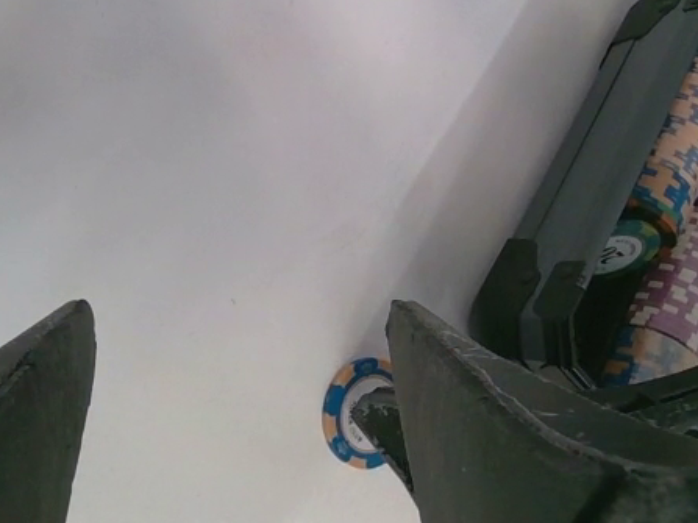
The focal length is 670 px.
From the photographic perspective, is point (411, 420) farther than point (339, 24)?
No

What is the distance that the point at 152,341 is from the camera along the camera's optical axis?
0.653 ft

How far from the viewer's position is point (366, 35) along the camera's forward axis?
0.830 ft

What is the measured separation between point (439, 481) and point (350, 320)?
0.132m

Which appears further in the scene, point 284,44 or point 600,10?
point 600,10

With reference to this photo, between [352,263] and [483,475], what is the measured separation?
0.155 metres

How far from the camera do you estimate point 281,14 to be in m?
0.230

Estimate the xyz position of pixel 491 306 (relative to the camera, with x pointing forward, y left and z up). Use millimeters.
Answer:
(265, -52, -17)

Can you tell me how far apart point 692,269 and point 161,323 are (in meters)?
0.229

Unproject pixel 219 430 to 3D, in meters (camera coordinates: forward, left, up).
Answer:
(0.213, 0.042, -0.054)

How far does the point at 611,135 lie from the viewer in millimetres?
290

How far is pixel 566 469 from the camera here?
0.237ft

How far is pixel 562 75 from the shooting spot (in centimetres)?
32.5

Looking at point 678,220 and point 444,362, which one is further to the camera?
point 678,220

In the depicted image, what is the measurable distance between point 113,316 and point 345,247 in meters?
0.089

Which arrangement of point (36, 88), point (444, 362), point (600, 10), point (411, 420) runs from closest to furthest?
point (444, 362)
point (411, 420)
point (36, 88)
point (600, 10)

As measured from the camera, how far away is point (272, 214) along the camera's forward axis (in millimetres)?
226

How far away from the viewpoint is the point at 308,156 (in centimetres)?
23.5

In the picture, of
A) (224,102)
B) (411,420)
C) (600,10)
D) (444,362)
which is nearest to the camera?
(444,362)

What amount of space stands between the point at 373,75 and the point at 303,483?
15.0 cm

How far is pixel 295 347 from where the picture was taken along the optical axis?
0.231m

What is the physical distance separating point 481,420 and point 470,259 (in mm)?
192

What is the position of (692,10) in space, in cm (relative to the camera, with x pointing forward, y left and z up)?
(31.2, -14.8, 11.0)
